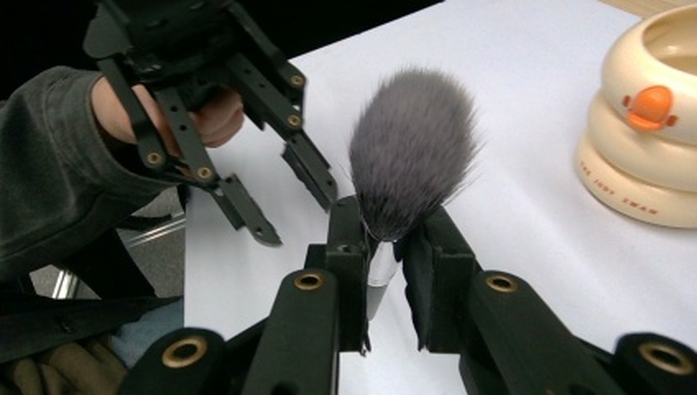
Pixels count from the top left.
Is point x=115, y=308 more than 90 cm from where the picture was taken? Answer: No
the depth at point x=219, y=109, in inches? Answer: I'd estimate 8.5 in.
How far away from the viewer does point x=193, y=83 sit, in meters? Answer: Its depth is about 0.190 m.
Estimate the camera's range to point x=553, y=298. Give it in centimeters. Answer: 21.2 cm from the camera.
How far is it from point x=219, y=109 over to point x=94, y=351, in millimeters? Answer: Estimated: 305 mm.
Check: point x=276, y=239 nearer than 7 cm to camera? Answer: No
